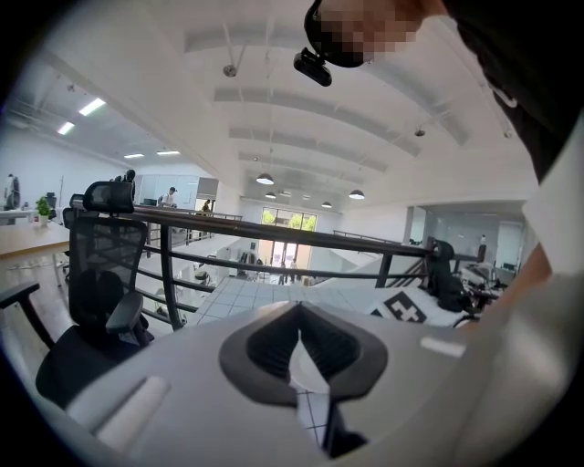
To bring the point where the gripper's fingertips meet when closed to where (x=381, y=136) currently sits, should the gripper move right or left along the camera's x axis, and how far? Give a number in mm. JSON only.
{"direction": "right", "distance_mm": 2196}

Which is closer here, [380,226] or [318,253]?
[380,226]

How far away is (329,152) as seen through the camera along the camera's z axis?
13.189ft

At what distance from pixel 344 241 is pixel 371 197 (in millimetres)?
5397

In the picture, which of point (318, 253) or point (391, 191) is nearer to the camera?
point (391, 191)

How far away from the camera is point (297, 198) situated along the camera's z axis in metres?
6.546

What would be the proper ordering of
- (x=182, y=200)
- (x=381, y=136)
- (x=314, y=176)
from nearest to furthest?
(x=381, y=136), (x=182, y=200), (x=314, y=176)

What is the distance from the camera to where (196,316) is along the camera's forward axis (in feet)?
0.988

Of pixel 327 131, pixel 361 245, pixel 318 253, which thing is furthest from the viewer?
pixel 318 253

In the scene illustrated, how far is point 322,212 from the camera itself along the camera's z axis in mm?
6792

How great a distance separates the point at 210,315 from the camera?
1.060ft

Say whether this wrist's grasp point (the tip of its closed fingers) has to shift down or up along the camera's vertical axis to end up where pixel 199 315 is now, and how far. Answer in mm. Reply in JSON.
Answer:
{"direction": "down", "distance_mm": 181}

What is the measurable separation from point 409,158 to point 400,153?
39.4 centimetres

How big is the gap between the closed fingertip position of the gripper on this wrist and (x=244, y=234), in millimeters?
612

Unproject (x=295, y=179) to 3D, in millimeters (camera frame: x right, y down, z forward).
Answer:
(6, -2482, 6087)

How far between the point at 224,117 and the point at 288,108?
1792 millimetres

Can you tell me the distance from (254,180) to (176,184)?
3.355m

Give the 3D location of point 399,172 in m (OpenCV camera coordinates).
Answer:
(3.589, -2.074, 3.843)

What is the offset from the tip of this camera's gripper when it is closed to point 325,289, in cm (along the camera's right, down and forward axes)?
(13.7, 22.0, 51.3)

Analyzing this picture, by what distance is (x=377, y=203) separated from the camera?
15.688 feet

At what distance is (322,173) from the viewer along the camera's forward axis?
5235 millimetres

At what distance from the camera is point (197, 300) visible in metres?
3.326

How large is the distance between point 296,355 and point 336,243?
1.887 feet

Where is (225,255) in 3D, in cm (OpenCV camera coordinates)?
(-355.0, 118.6, 655.3)

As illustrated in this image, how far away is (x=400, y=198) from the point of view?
3812mm

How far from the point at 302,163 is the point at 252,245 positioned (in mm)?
4609

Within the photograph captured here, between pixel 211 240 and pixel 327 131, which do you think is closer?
pixel 327 131
